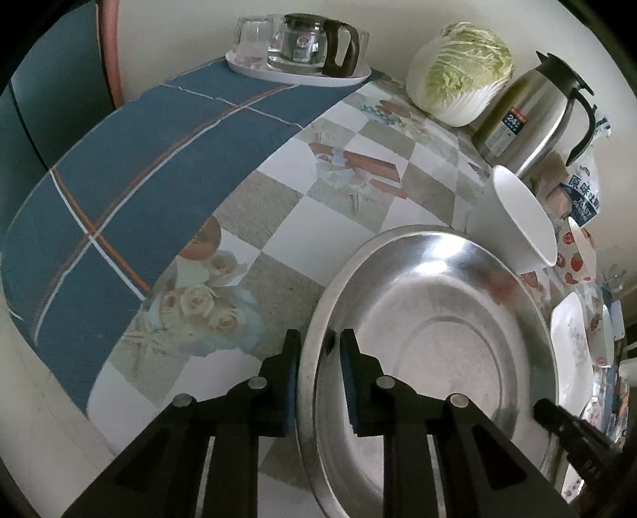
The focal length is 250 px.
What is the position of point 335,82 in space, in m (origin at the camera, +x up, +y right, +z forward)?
(0.291, 0.028, 0.289)

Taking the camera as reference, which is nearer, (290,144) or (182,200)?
(182,200)

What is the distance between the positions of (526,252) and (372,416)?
19.8 centimetres

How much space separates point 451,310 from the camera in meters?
0.170

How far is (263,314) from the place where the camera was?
145 mm

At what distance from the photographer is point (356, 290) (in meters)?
0.145

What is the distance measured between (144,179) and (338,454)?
0.253 m

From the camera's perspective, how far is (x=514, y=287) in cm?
16.4

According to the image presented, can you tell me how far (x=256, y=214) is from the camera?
17.3 cm

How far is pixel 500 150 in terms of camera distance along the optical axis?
0.943ft

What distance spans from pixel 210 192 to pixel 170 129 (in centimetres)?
12.4

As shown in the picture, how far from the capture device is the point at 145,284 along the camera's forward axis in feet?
0.443

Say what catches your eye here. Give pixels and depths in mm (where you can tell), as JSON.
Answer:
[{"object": "cabbage", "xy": [462, 67]}, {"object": "blue cloth", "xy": [119, 191], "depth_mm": 157}, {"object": "glass pot", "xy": [302, 43]}, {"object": "round steel plate", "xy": [438, 339], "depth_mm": 159}, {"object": "steel jug", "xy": [529, 119]}, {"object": "white bowl", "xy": [522, 215], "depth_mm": 206}]

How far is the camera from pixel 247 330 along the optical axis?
0.455 ft

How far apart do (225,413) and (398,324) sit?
0.126m

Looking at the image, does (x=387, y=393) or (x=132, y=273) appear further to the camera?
(x=132, y=273)

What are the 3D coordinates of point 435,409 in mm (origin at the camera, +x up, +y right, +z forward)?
(-46, 40, 67)

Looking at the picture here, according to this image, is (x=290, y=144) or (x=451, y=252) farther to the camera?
(x=290, y=144)
